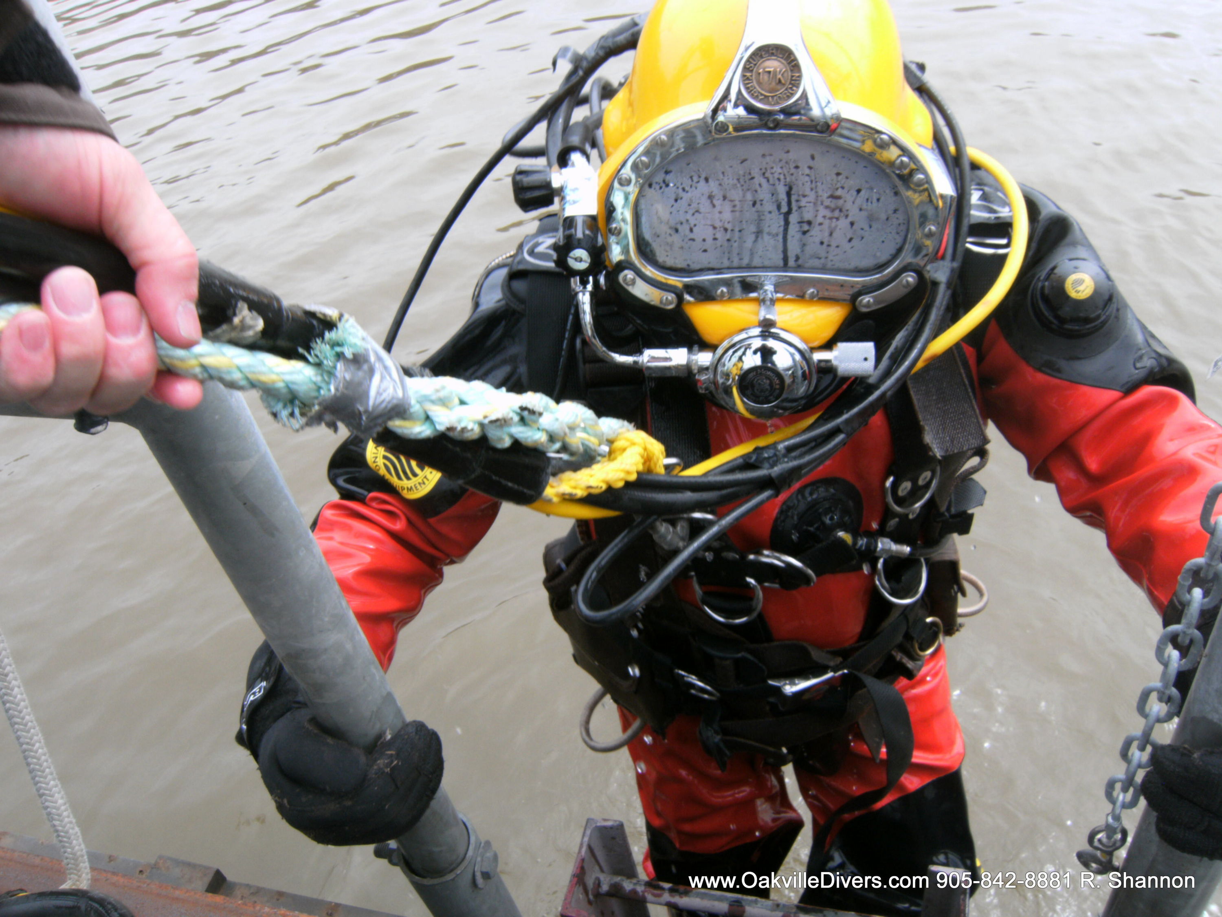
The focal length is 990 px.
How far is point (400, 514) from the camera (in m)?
0.82
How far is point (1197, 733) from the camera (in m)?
0.58
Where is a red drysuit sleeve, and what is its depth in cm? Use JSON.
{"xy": [395, 556], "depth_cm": 81.7}
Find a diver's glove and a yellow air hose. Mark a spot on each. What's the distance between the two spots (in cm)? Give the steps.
Diver's glove: at (332, 766), depth ~ 63.8 cm
Yellow air hose: at (651, 455), depth ~ 61.0 cm
Offset across the image ~ 28.7 cm
Depth offset = 63.8 - 61.0 = 2.8 cm
Distance = sqrt(offset across the image**2 + depth offset**2) = sqrt(28.7**2 + 2.8**2) = 28.8 cm
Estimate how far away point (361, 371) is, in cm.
44.4
